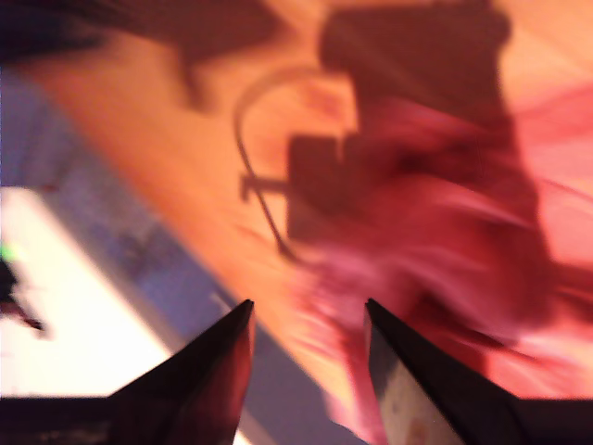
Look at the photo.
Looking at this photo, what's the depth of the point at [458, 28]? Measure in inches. 8.4
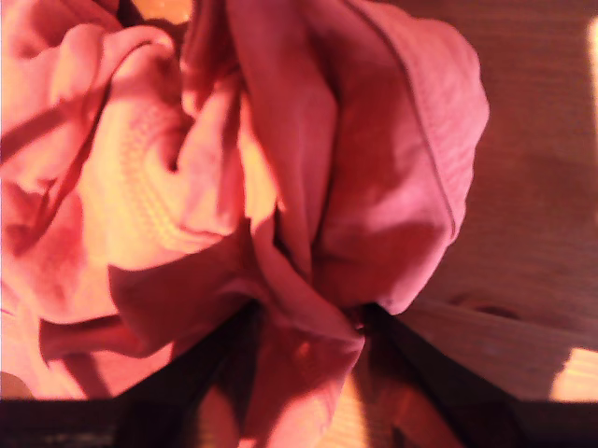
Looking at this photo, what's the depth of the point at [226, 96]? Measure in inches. 4.0
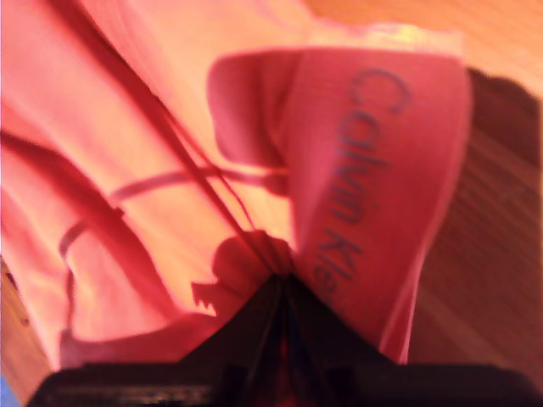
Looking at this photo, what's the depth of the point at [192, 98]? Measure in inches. 5.2
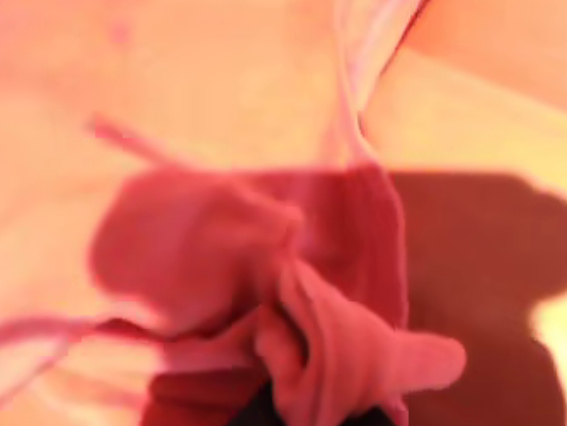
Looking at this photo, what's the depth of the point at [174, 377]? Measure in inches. 7.1
